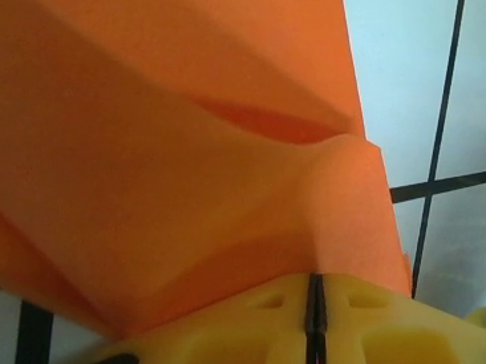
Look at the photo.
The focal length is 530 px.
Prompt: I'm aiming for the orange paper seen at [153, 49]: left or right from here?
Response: Left.

